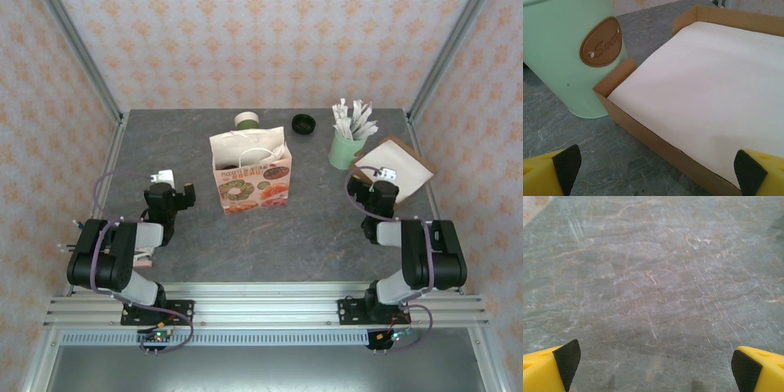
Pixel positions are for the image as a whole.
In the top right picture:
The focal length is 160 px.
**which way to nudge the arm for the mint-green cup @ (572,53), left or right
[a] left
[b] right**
a

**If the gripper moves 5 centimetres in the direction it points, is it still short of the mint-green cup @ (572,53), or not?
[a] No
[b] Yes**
b

